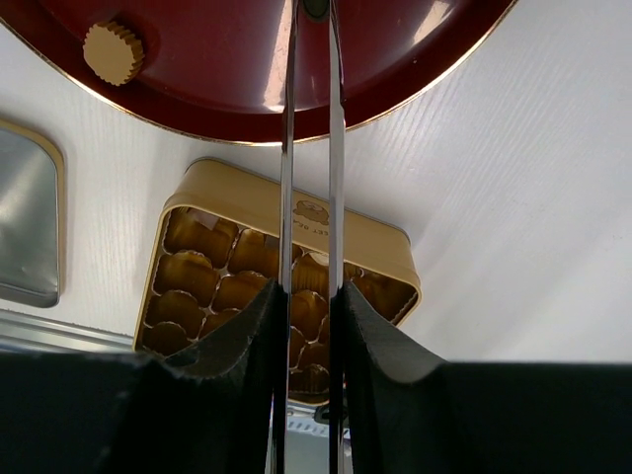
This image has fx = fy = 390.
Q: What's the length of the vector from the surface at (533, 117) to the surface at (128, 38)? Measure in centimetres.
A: 24.3 cm.
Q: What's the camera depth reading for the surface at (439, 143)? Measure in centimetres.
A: 25.6 cm.
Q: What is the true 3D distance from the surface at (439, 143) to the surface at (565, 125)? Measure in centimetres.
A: 7.9 cm.
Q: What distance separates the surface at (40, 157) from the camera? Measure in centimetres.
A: 26.3 cm.
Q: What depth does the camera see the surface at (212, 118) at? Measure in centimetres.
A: 23.7 cm.
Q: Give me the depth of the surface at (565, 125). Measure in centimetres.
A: 24.6 cm.
